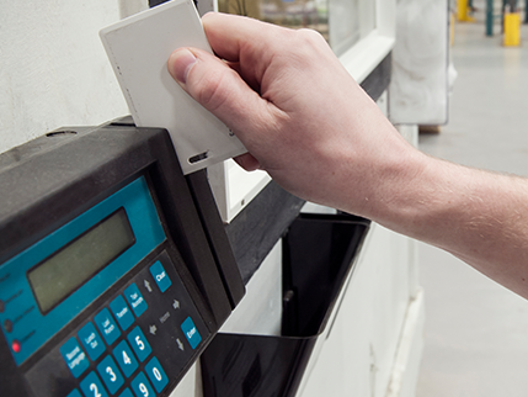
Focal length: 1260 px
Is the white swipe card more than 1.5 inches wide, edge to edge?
yes

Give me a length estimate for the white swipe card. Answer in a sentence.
Based on the photo, the length of the white swipe card is estimated at 3.4 inches.

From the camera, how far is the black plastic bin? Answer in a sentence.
The distance between the camera and the black plastic bin comes out to 35.3 inches.

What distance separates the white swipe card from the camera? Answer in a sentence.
Along the camera's viewing axis, the white swipe card is 25.5 inches out.

